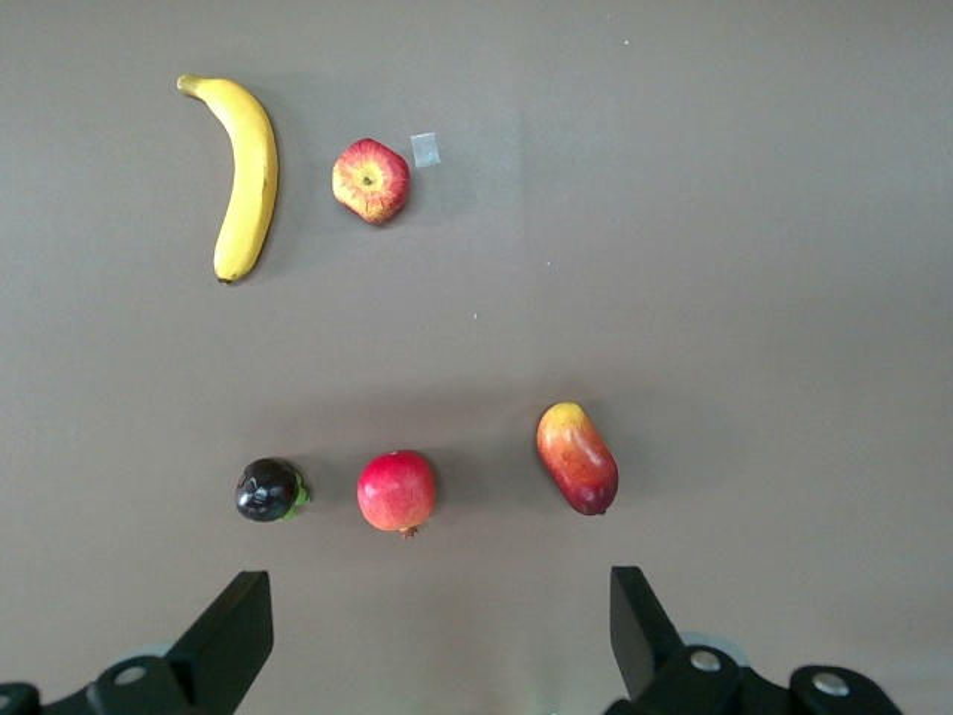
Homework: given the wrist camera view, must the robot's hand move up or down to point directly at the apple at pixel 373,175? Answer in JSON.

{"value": "up"}

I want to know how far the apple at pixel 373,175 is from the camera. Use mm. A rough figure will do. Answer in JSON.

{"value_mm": 505}

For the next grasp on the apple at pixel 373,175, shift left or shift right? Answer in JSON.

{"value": "left"}

